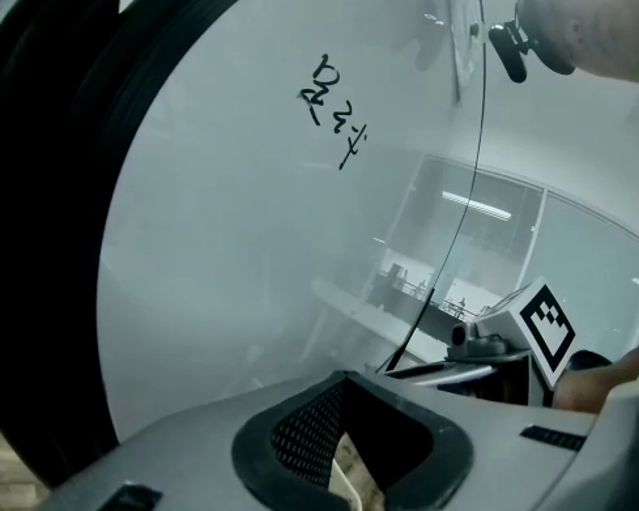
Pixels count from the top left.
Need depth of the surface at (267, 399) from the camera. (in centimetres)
The surface at (267, 399) sits about 6.9 cm away.
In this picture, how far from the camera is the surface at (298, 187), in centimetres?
It's 8.1 cm away.
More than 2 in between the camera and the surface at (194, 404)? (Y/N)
Y
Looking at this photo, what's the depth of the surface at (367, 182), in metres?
It's about 0.117 m away.
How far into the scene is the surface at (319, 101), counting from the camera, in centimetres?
That's 7.0 cm.
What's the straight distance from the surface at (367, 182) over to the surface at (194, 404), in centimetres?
My estimate is 15.4 cm.
